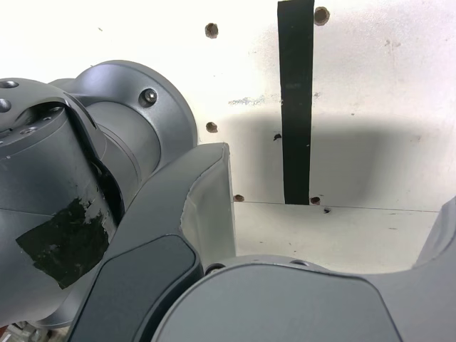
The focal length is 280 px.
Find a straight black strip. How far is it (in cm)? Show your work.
Pixel: (296, 100)
Edge pixels: (281, 102), (311, 102)
Size in pixels = 311 − 281 = 30 px
Actual size ≈ 2.0 cm
Distance = focal length × actual size / size in pixels = 280 × 2.0 / 30 = 18.7 cm
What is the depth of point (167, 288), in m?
0.06
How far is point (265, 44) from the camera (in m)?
0.17
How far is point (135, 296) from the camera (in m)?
0.06
